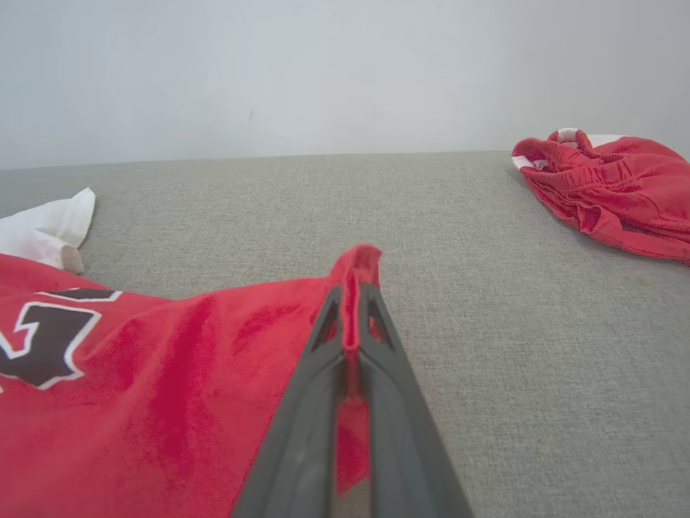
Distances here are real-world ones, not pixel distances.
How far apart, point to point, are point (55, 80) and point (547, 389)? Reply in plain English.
It comes to 71.4 centimetres.
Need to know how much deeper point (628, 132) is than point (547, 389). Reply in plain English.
The gap is 35.3 centimetres.
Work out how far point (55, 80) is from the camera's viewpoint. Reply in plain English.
Roughly 54.7 centimetres from the viewpoint.
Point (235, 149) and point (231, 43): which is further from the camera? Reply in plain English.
Point (235, 149) is deeper.
